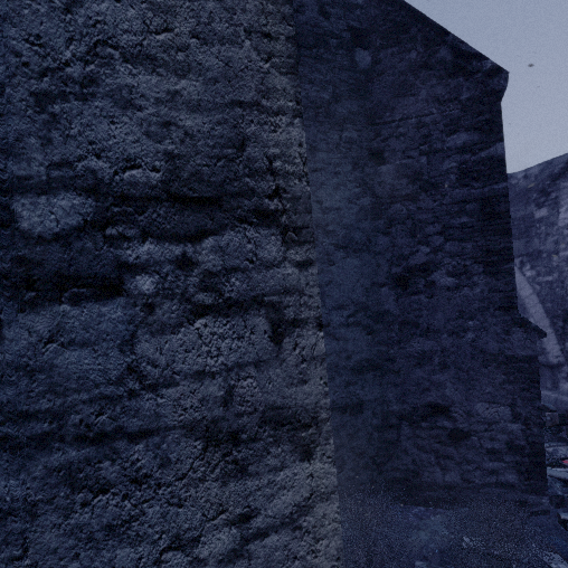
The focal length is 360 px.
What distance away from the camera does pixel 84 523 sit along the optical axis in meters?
1.19

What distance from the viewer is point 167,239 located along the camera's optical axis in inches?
52.1

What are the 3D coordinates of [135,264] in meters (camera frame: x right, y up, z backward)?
(-0.51, 0.06, -1.29)

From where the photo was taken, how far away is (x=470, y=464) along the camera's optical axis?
4029 mm

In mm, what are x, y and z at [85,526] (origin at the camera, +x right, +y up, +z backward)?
(-675, -829, -1192)

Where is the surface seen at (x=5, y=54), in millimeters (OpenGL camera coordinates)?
(-852, 698, -1204)

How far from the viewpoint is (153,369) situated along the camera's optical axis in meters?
1.29

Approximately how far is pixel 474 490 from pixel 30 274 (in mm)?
4889

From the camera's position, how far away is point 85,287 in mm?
1235

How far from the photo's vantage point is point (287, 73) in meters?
1.50

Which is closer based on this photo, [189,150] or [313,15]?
[189,150]

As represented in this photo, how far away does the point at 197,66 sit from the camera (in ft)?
4.55

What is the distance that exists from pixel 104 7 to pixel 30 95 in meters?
0.39

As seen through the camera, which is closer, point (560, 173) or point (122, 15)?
point (122, 15)

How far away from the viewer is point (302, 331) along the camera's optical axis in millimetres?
1473

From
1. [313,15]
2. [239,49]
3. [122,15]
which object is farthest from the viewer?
[313,15]

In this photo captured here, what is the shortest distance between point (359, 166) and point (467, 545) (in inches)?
167

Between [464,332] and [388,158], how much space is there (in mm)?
2262

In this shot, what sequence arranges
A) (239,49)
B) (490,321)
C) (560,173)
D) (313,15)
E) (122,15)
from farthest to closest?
(560,173)
(313,15)
(490,321)
(239,49)
(122,15)

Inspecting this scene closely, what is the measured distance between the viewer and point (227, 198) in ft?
4.59

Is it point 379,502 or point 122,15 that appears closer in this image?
point 122,15

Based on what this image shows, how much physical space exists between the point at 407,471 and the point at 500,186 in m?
3.56

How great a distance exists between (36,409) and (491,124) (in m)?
4.68
